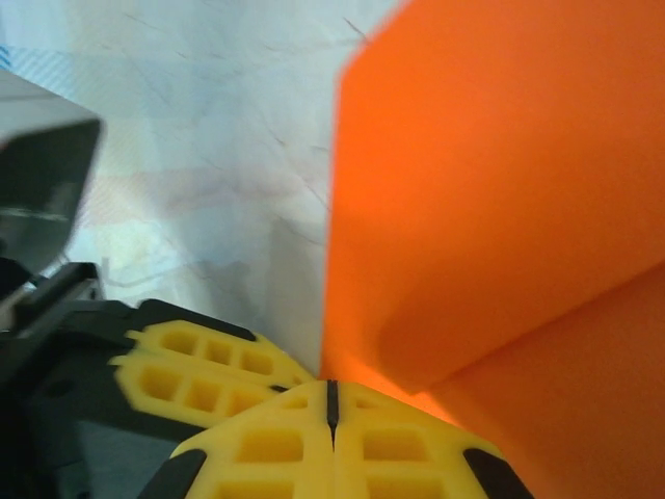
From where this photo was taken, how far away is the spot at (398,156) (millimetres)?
89 millimetres.
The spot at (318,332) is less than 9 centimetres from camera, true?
No.
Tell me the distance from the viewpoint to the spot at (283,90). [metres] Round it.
0.11 metres.
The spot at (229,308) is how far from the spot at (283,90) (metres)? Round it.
0.09 metres.
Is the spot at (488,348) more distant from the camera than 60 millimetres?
Yes.
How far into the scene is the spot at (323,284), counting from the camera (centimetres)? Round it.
12 centimetres.
